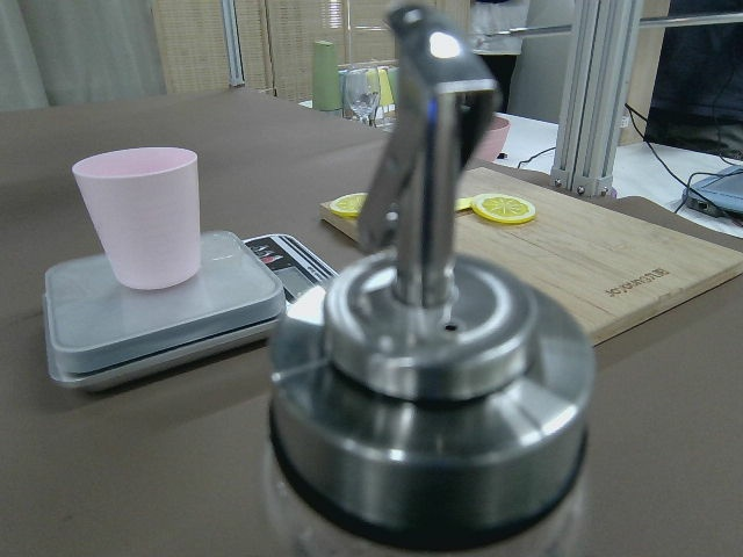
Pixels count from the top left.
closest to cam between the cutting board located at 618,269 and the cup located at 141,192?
The cup.

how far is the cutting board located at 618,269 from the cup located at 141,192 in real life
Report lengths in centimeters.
35.6 centimeters.

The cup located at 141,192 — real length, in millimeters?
102 millimeters.

